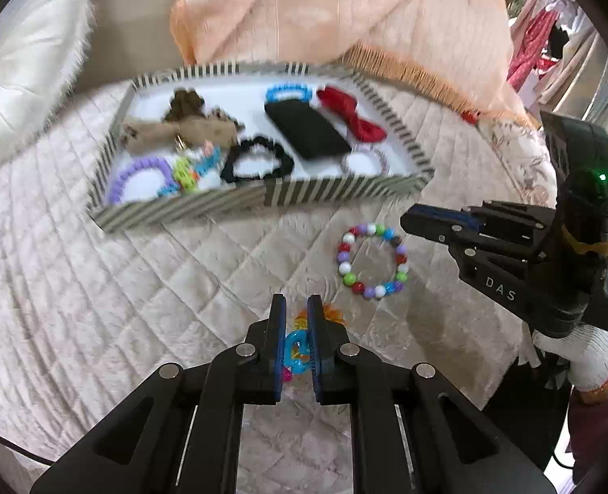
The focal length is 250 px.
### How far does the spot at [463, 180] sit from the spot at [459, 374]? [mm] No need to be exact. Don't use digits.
Two hundred sixty-eight millimetres

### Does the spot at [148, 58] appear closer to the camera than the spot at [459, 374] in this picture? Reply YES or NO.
NO

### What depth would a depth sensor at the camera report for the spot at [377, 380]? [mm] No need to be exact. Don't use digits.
Sixty-one millimetres

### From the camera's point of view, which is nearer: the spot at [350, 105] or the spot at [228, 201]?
The spot at [228, 201]

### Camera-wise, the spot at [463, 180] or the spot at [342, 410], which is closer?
The spot at [342, 410]

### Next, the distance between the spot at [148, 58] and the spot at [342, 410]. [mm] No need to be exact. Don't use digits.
Five hundred seventy-three millimetres

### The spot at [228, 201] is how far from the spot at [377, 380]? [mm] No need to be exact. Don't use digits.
One hundred fifty-nine millimetres

